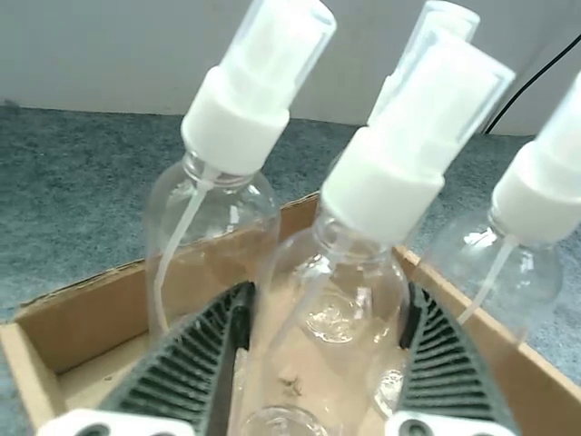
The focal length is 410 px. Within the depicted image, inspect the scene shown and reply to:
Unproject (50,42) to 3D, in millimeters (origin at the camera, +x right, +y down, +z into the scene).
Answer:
(-170, -119, 277)

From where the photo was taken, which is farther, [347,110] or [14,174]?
[347,110]

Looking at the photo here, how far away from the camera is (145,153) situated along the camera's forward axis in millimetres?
260

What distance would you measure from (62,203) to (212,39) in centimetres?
16.2

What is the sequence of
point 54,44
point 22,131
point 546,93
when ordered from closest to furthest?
point 22,131 → point 54,44 → point 546,93

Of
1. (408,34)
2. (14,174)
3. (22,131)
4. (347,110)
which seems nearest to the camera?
(14,174)

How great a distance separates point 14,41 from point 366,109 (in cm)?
27.4

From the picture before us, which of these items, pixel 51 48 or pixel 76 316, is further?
pixel 51 48

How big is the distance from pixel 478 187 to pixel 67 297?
0.275 m

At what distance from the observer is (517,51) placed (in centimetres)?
37.3

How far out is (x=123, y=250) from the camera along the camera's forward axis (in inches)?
7.99

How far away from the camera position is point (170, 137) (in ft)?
0.909

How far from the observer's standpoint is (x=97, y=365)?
0.525 ft

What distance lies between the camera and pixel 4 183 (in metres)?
0.219

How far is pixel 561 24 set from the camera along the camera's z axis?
36.2 cm

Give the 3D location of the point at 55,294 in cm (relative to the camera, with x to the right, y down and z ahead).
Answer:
(-8.2, 2.6, 13.8)

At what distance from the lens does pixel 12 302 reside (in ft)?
0.565

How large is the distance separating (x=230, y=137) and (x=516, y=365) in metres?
0.144

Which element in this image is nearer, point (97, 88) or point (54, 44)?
point (54, 44)

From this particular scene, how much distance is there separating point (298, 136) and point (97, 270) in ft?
0.568

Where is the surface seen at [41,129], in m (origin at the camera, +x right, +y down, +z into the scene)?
(-0.162, -0.055, 0.256)

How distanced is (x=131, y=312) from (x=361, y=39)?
0.273 metres

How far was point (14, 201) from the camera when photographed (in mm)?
212
